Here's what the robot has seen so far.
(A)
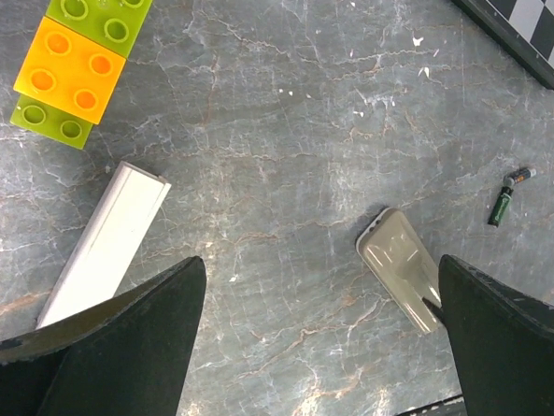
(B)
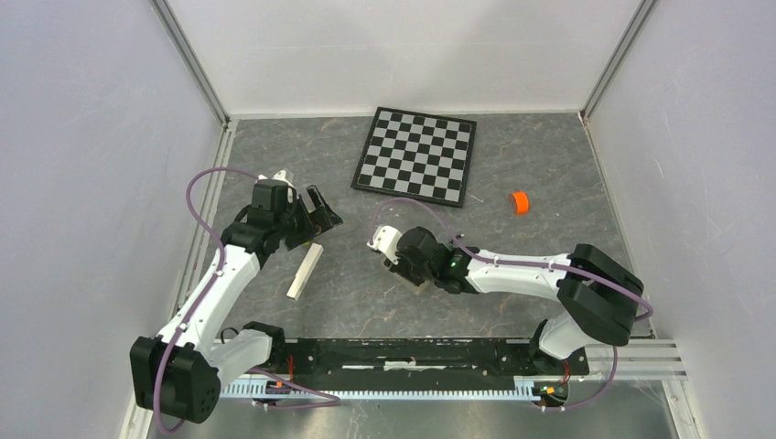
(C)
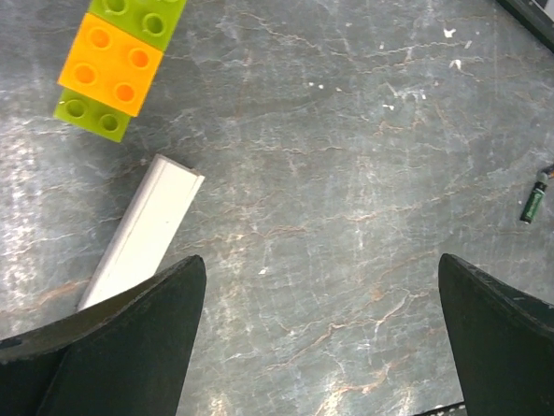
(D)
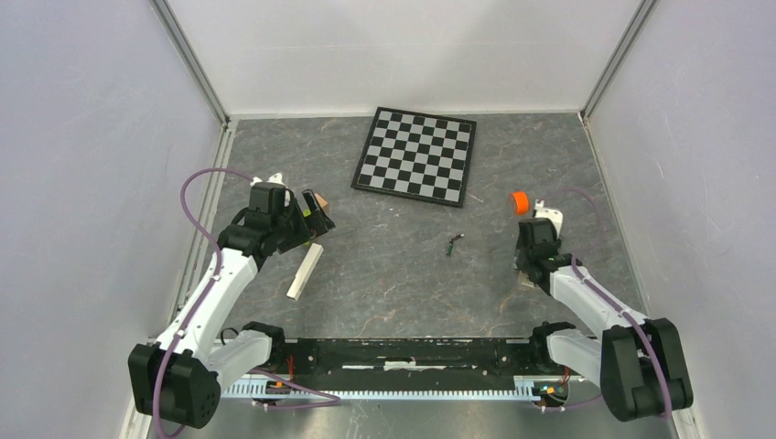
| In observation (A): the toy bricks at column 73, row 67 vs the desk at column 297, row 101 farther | The desk |
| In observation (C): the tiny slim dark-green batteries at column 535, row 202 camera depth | 37 cm |
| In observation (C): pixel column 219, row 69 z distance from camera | 24 cm |
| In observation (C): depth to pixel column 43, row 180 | 23 cm |
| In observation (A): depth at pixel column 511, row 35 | 32 cm |
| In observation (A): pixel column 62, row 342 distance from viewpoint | 8 cm |
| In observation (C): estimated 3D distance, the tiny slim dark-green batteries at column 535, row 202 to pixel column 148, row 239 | 36 cm |
